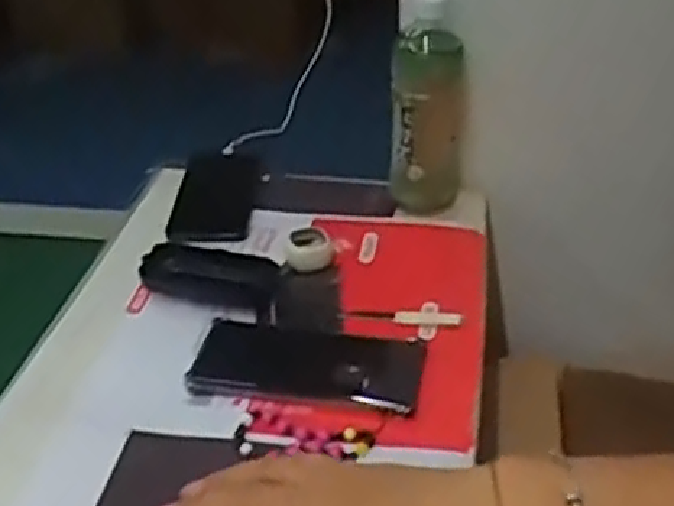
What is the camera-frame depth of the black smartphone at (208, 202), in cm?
86.1
